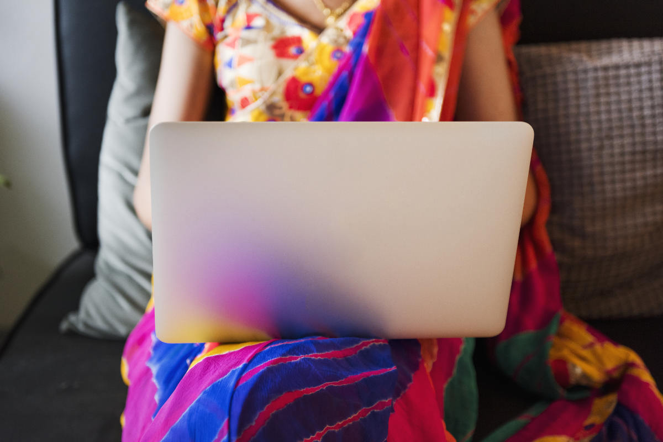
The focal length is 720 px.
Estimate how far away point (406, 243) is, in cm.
59.7
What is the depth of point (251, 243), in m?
0.588
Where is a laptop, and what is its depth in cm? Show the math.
Position in the image: (335, 228)
Edges: (152, 236), (518, 220)
Apparent size = sqrt((518 - 152)^2 + (236 - 220)^2) = 366 px
Real size ≈ 30.0 cm
Distance from the camera = focal length * real size / apparent size = 720 * 30.0 / 366 = 59.0 cm
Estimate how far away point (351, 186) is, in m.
0.576
